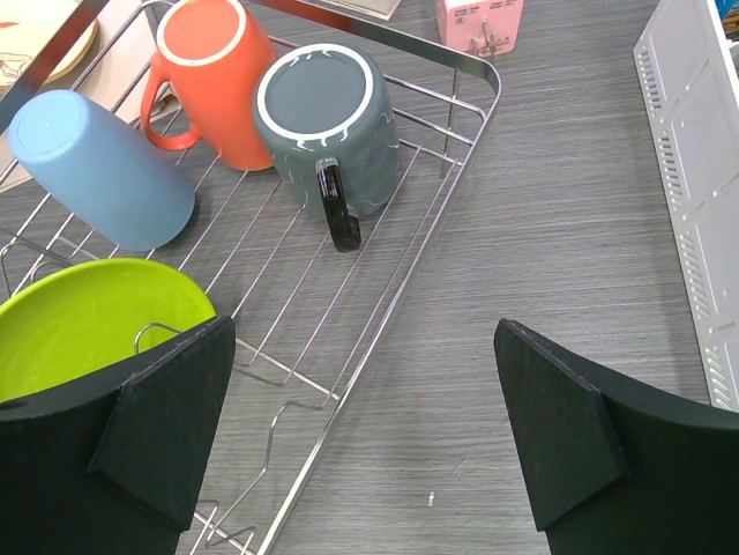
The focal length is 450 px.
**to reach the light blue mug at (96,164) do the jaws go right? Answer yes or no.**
No.

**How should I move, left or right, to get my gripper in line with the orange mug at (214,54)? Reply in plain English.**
Left.

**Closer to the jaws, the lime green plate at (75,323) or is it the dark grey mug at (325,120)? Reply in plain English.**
Closer one's the dark grey mug.

